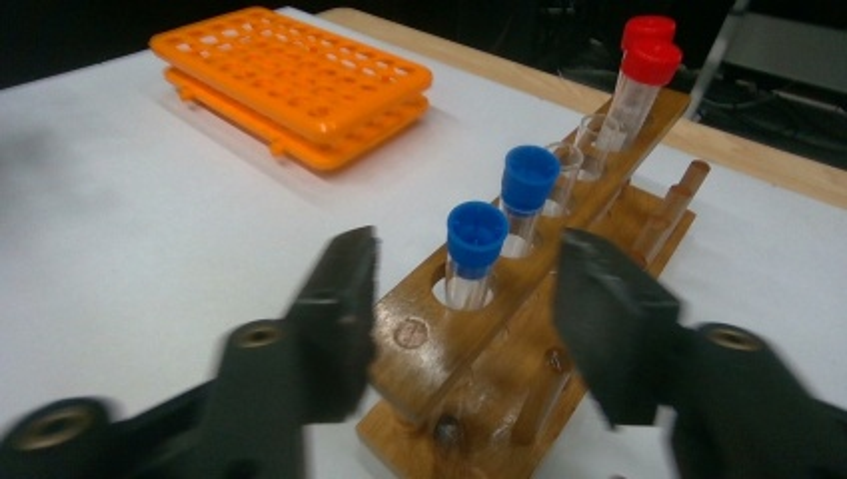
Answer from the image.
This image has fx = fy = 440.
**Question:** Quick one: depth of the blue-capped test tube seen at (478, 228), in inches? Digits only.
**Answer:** 4.8

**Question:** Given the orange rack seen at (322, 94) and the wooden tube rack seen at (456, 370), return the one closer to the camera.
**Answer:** wooden tube rack

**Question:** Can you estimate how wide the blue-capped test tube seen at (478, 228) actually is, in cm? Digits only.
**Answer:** 1.3

